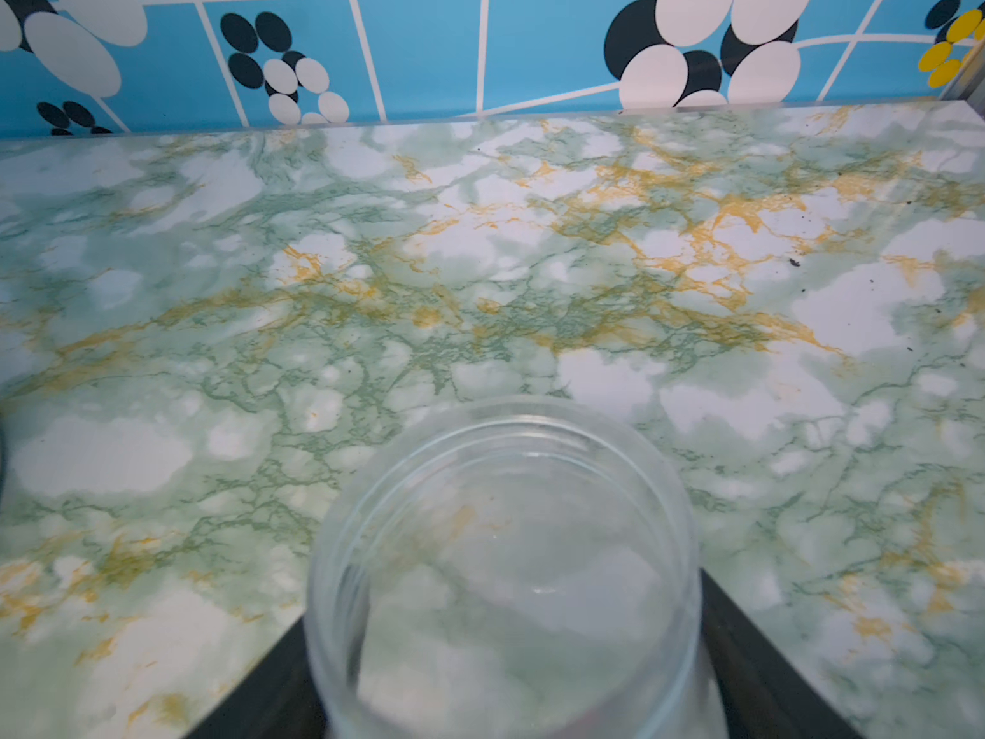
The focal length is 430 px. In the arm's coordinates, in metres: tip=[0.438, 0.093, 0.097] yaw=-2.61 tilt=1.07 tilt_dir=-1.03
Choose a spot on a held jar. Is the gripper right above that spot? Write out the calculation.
Held jar: pixel (502, 570)
Going straight down, the gripper lands at: (513, 623)
Gap right in the picture ≈ -0.005 m
Gap up in the picture ≈ 0.018 m
Picture right, in the arm's axes = (cos(yaw), sin(yaw)) = (cos(-2.61), sin(-2.61)) = (-0.862, -0.507)
Picture up, in the arm's axes = (-sin(yaw), cos(yaw)) = (0.507, -0.862)
Move = gap right × picture right + gap up × picture up = -0.005 × (-0.862, -0.507) + 0.018 × (0.507, -0.862) = (0.013, -0.013) m
Target = tip + move = (0.438, 0.093) + (0.013, -0.013) = (0.451, 0.080) m
Distance to move = √(0.013² + (-0.013)²) = 0.018 m
Lined up (within 0.02 m)? 0.018 < 0.02, so yes
